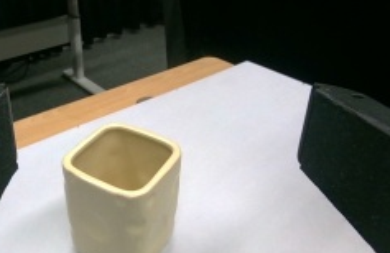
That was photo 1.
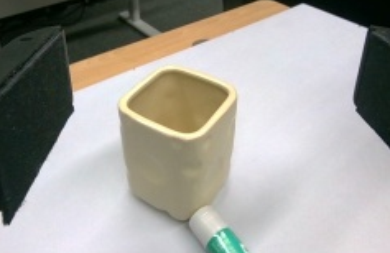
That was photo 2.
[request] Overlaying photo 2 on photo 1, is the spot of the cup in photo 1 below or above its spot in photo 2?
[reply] Below.
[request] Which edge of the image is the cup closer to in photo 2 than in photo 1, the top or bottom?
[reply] Top.
